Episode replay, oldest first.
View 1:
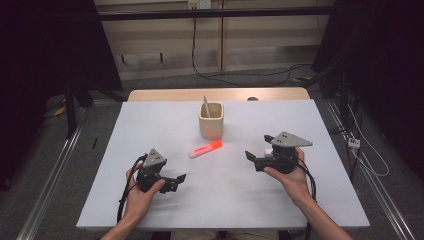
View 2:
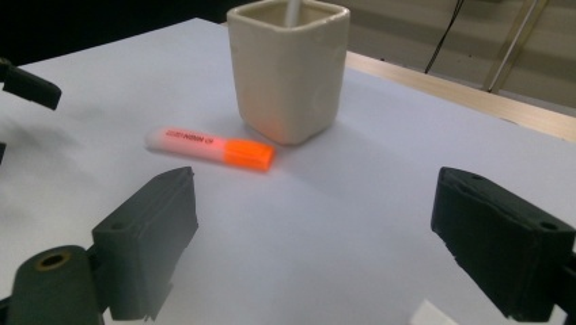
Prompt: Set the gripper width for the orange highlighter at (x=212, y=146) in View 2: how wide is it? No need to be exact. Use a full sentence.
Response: To grasp the orange highlighter at (x=212, y=146) in View 2, the gripper must open about 0.02 metres.

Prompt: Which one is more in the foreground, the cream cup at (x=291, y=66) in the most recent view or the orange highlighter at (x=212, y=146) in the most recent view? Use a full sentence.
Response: Between the cream cup at (x=291, y=66) in the most recent view and the orange highlighter at (x=212, y=146) in the most recent view, the lens is nearest to the cream cup.

